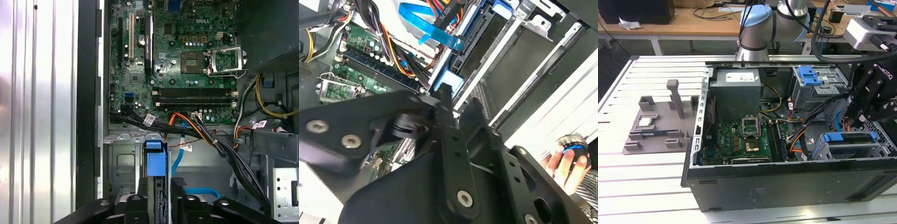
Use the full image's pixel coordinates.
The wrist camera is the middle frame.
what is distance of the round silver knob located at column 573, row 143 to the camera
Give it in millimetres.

418 mm.

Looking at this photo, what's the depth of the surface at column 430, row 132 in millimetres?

109 mm.

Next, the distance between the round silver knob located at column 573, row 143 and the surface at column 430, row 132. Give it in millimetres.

416 mm.

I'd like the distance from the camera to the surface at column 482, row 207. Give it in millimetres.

74 mm.

